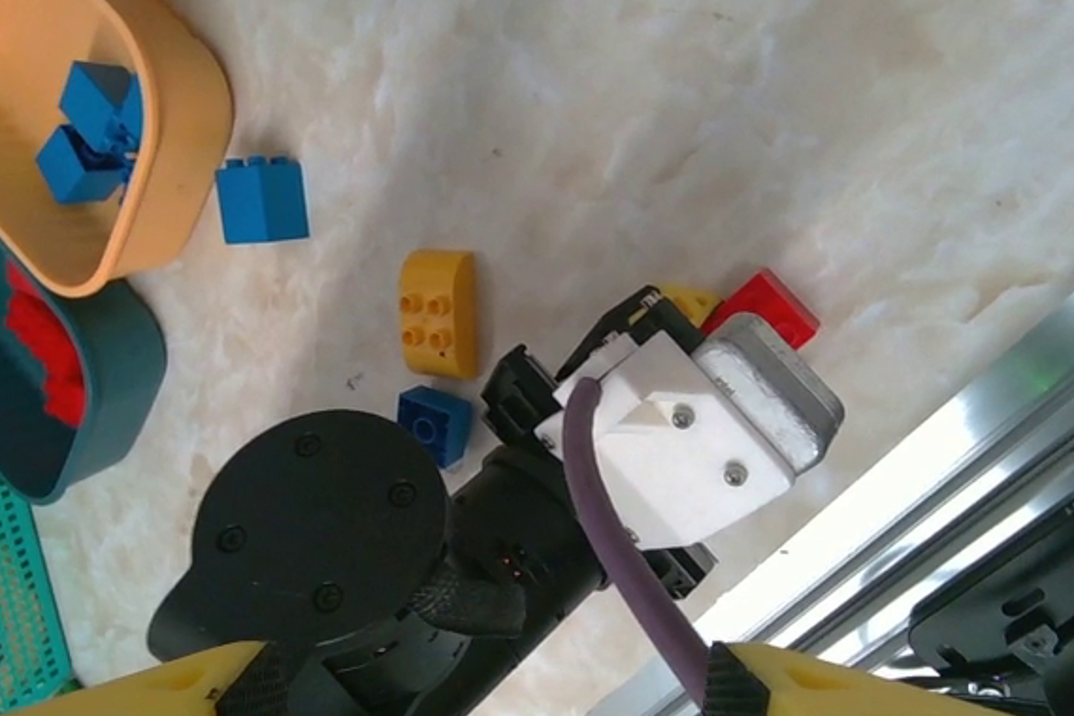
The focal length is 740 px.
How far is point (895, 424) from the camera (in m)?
0.285
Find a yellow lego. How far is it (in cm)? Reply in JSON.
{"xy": [436, 309], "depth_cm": 35.0}
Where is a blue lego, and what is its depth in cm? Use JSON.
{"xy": [262, 200], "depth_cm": 37.0}
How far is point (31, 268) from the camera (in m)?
0.422
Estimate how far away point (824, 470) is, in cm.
30.3
